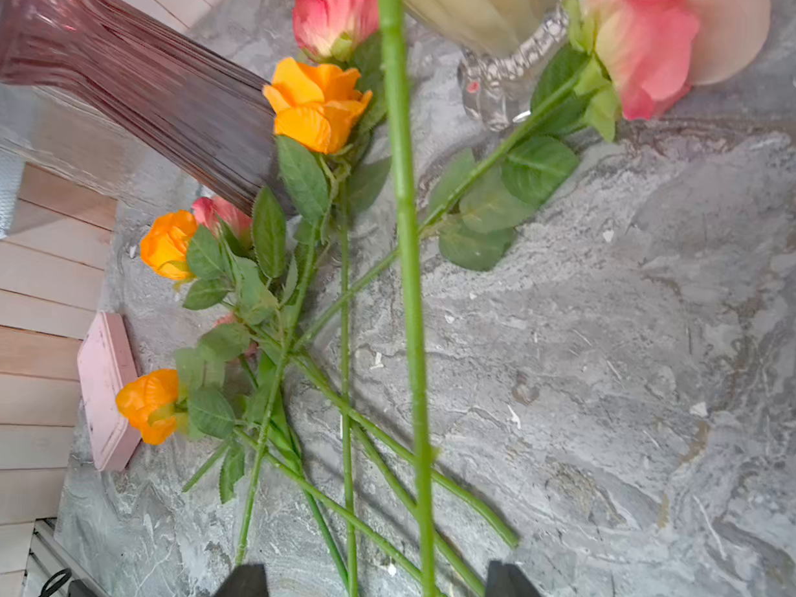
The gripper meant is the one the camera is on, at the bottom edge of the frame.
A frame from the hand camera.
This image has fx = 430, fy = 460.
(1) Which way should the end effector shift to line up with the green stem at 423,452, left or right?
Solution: For the green stem at 423,452, it's right.
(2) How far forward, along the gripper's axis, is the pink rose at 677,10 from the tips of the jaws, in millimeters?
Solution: Still 141 millimeters.
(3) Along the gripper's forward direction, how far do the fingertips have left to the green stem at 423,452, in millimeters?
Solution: 145 millimeters.
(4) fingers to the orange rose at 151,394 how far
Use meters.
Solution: It's 0.39 meters.
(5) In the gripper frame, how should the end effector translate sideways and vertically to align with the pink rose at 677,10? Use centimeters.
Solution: To center the pink rose at 677,10 on the tool axis, the gripper moves 11 centimeters to the right and 12 centimeters up.
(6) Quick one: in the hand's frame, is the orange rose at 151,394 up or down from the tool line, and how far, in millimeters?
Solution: The up/down move of the end effector in its own frame that lines it up with the orange rose at 151,394 is 144 millimeters down.
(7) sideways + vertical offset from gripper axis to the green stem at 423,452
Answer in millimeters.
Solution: The in-plane displacement from the gripper axis to the green stem at 423,452 amounts to 25 millimeters to the right and 88 millimeters down.
